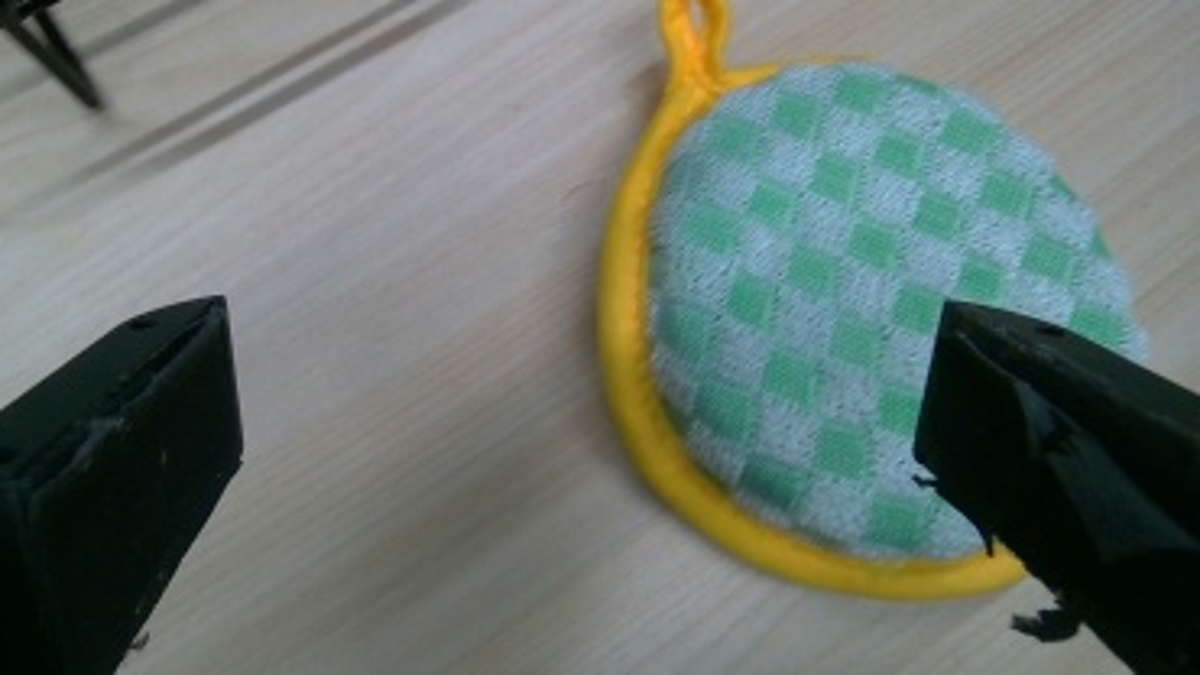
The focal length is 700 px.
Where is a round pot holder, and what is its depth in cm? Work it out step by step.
Location: (838, 199)
Endpoints: (733, 550), (941, 89)
Apparent span = √((941 - 733)² + (550 - 89)²) = 506 px
True span ≈ 11.1 cm
Distance from the camera = focal length · true span / apparent span = 700 · 11.1 / 506 = 15.4 cm
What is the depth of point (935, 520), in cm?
13.3
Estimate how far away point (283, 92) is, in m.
0.174
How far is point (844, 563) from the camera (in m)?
0.140
